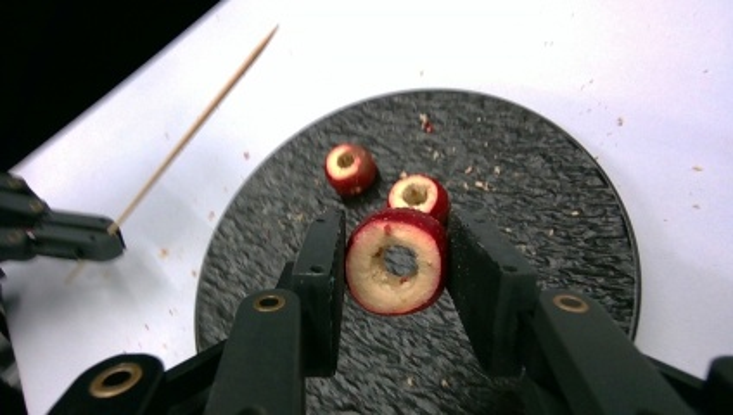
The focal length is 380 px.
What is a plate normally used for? A plate is normally used for serving or holding food.
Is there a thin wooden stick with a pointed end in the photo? Yes, there is.
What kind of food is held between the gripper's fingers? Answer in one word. Fruit
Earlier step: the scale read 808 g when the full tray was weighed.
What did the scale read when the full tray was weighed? 808 g
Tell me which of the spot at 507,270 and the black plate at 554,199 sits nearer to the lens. the spot at 507,270
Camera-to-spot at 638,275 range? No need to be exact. ~14 centimetres
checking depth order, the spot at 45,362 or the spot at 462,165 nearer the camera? the spot at 462,165
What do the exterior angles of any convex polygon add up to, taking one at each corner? They add up to 360 degrees.
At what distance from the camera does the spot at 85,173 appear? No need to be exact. ~36 centimetres
